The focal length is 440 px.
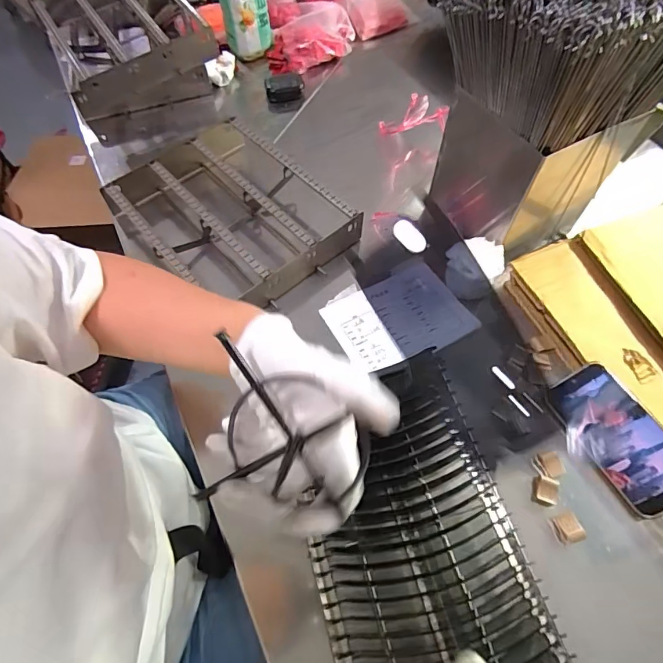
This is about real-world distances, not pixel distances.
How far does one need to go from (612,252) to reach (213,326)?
1.840 ft

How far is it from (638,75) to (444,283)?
29.8 centimetres

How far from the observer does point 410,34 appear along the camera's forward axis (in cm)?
96.4

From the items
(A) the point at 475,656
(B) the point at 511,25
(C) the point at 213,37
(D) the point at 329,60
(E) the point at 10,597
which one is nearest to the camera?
(E) the point at 10,597

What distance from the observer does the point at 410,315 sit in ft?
1.997

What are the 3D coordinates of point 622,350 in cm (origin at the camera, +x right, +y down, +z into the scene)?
(34.6, 2.2, 55.6)

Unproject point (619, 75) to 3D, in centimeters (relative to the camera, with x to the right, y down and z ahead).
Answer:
(26.5, -23.8, 42.3)

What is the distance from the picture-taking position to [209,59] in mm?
796

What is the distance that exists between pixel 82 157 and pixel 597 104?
3.497 feet

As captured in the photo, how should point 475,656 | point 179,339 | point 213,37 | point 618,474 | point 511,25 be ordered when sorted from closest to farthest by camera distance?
1. point 475,656
2. point 179,339
3. point 511,25
4. point 618,474
5. point 213,37

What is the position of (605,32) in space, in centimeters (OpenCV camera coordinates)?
(21.7, -23.9, 36.2)

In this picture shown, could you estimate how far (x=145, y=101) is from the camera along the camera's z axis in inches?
32.07

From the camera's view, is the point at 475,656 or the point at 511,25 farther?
the point at 511,25

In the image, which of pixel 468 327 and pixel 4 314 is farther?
pixel 468 327

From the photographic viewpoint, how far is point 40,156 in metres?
1.048

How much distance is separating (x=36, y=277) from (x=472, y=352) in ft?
1.567

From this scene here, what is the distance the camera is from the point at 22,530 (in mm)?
216

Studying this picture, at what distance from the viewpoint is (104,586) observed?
24.9 centimetres

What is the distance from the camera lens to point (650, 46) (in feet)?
1.327

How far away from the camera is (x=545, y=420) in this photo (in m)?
0.540

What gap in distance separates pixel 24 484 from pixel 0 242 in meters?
0.174

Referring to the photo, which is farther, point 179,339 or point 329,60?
point 329,60

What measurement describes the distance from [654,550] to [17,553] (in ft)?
1.877
